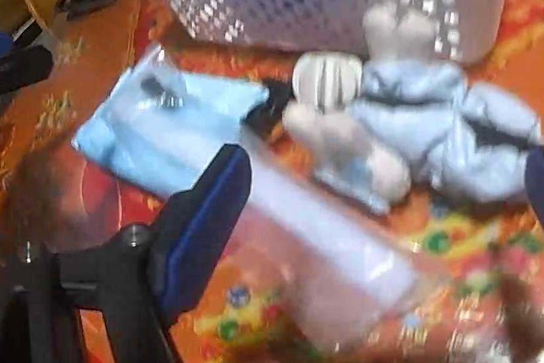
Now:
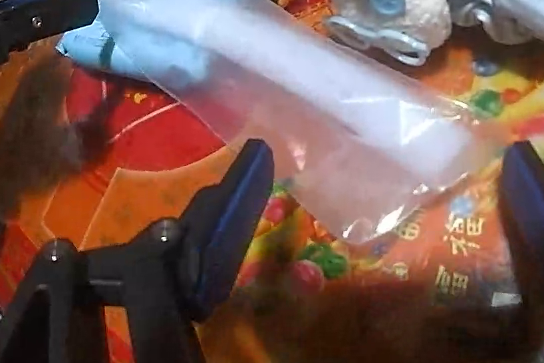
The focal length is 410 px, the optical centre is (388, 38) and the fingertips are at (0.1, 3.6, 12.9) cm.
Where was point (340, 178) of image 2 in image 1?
[318, 302]
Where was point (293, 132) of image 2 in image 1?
[281, 258]
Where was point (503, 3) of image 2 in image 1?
[450, 176]
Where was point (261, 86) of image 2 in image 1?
[253, 218]
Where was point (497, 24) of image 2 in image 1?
[447, 188]
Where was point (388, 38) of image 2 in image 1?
[358, 196]
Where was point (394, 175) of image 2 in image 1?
[360, 299]
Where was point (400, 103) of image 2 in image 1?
[366, 248]
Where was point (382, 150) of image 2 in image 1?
[351, 281]
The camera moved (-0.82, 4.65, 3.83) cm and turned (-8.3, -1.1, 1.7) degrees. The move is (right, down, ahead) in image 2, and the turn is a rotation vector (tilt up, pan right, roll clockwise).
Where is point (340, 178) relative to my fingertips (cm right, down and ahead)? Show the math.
Match in image 1: (318, 302)
Lens distortion: too large to triangulate
Depth ≈ 13.9 cm
Right of the camera ≈ -1.7 cm
Down from the camera ≈ 5.0 cm
From the fingertips = (right, down, depth) - fingertips = (-1.7, 5.0, 13.9) - (0.1, 3.6, 12.9) = (-1.8, 1.4, 1.0) cm
Is that point where the fingertips would close? maybe
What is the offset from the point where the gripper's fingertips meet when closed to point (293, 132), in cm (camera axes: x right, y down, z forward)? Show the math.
Match in image 1: (281, 258)
Lens distortion: too large to triangulate
Depth ≈ 15.3 cm
Right of the camera ≈ -3.7 cm
Down from the camera ≈ 3.6 cm
From the fingertips = (right, down, depth) - fingertips = (-3.7, 3.6, 15.3) - (0.1, 3.6, 12.9) = (-3.8, 0.0, 2.4) cm
Is that point where the fingertips would close? no
